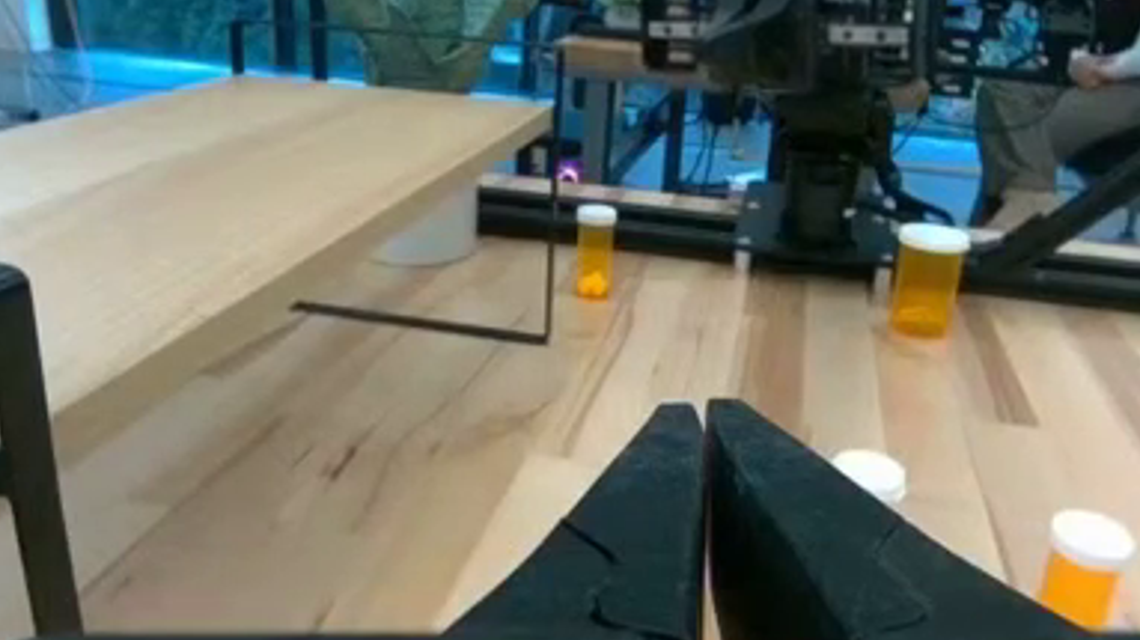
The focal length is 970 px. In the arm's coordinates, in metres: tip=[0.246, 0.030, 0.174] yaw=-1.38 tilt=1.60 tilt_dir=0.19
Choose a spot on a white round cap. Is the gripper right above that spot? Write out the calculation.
White round cap: pixel (1093, 540)
Spot straight below the gripper: below the image
Offset right in the image ≈ 0.163 m
Offset up in the image ≈ 0.183 m
Image right, in the arm's axes = (cos(yaw), sin(yaw)) = (cos(-1.38), sin(-1.38)) = (0.190, -0.982)
Image up, in the arm's axes = (-sin(yaw), cos(yaw)) = (0.982, 0.190)
Move = offset right · image right + offset up · image up = 0.163 · (0.190, -0.982) + 0.183 · (0.982, 0.190) = (0.211, -0.125) m
Target = tip + move = (0.246, 0.030) + (0.211, -0.125) = (0.457, -0.095) m
Distance to move = √(0.211² + (-0.125)²) = 0.245 m
Lined up (within 0.02 m)? 0.245 ≥ 0.02, so no
